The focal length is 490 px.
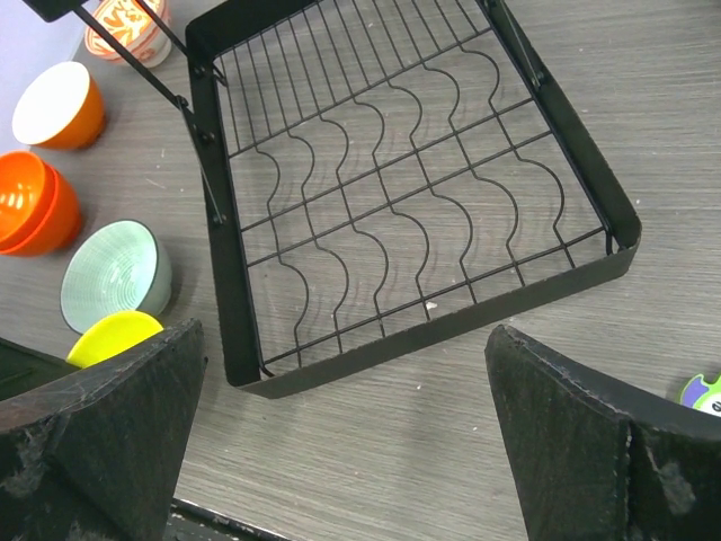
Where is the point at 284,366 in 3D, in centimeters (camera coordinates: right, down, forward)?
(-6.4, 8.1, 40.7)

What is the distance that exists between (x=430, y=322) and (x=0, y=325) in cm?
51.5

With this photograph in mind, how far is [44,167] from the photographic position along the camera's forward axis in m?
0.502

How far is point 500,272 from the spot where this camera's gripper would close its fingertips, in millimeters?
239

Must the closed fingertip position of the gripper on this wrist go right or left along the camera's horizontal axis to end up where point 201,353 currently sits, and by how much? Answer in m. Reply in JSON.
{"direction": "left", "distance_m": 0.043}

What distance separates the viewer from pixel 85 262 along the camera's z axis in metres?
0.462

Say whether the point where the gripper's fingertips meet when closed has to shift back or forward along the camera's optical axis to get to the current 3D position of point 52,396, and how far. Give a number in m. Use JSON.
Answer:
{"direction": "back", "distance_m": 0.062}

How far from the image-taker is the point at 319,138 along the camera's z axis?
0.459 meters

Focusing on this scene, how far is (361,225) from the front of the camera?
410 mm

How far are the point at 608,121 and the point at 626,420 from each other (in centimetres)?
37.6

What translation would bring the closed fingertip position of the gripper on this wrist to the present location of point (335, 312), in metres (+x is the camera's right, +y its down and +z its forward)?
(-0.016, 0.015, 0.255)

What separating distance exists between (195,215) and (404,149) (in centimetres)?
23.2

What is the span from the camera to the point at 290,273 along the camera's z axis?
0.432 meters

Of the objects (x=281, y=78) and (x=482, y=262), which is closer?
(x=482, y=262)

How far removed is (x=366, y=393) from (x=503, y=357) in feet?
0.834

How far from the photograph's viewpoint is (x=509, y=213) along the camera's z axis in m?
0.369

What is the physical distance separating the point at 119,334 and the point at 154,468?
0.937ft

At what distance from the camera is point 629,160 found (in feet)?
1.218

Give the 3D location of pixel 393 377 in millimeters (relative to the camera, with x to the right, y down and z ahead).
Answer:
(26, 82, 373)

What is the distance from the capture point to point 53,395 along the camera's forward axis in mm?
88

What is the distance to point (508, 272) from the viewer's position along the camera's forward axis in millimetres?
358

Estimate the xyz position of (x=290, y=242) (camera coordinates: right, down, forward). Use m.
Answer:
(-0.062, -0.024, 0.431)

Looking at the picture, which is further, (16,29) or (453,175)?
(16,29)

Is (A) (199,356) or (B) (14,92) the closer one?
(A) (199,356)

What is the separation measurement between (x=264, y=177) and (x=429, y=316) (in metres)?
0.212

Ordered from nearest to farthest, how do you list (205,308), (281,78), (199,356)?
(199,356) → (205,308) → (281,78)

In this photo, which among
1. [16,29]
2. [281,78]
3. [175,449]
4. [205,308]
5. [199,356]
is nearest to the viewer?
[175,449]
